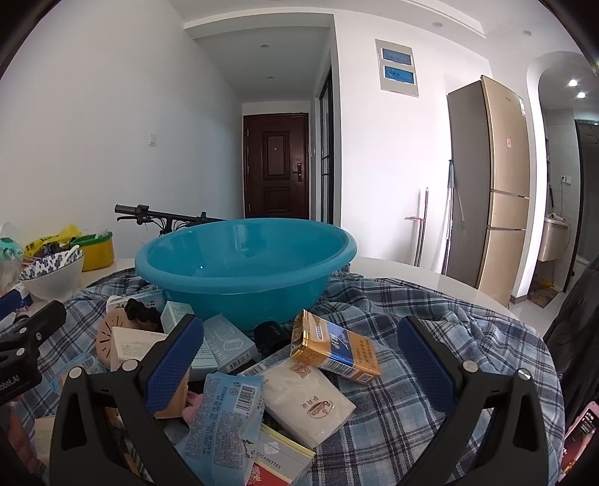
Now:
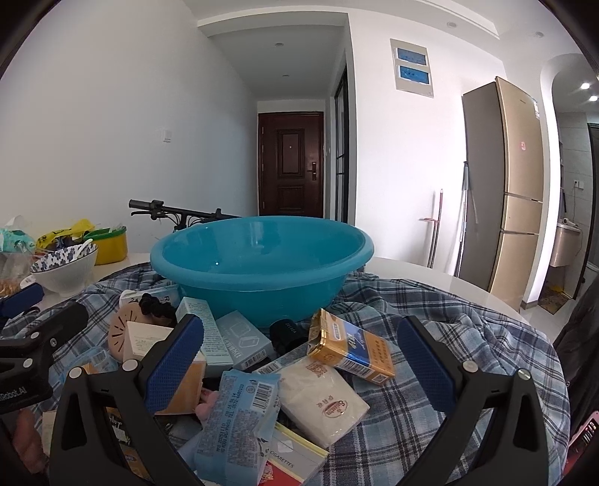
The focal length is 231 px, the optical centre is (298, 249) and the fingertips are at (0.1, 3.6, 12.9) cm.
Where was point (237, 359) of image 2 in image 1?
[221, 362]
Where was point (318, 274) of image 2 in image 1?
[301, 275]
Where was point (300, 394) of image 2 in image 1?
[284, 396]
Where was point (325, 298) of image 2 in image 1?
[308, 299]
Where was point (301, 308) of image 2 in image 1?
[285, 309]
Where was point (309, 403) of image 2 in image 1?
[293, 404]
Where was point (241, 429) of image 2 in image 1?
[226, 431]
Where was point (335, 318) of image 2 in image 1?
[318, 319]
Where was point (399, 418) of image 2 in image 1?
[386, 417]
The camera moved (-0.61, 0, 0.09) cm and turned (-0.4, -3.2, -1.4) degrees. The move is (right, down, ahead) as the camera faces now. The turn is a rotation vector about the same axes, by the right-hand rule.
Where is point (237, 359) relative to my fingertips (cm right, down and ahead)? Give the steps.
Match in image 1: (221, 362)
Lens distortion: too large to triangulate
Estimated depth ≈ 18.5 cm
Right of the camera ≈ -5.5 cm
Down from the camera ≈ 9.8 cm
Offset = (right, down, depth) - fingertips = (-5.5, 9.8, 18.5) - (0.1, 3.6, 12.9) = (-5.6, 6.2, 5.6) cm
Would the fingertips close on that exact spot? no
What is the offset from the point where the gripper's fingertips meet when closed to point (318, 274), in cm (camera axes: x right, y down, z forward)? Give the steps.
Match in image 1: (301, 275)
Lens distortion: small
Corrected for the turn = (301, 275) rotated by (0.4, 3.2, 1.4) degrees = (313, 274)
Shift in x = 313 - 318 = -5 px, too small to triangulate
Estimated depth ≈ 22.3 cm
Right of the camera = (x - centre x) · depth / focal length = (318 - 298) · 22.3 / 231 = 1.9 cm
Down from the camera = (y - centre y) · depth / focal length = (274 - 249) · 22.3 / 231 = 2.4 cm
Offset = (right, down, depth) - fingertips = (1.9, 2.4, 22.3) - (0.1, 3.6, 12.9) = (1.8, -1.2, 9.4) cm
Would the fingertips close on that exact spot? no
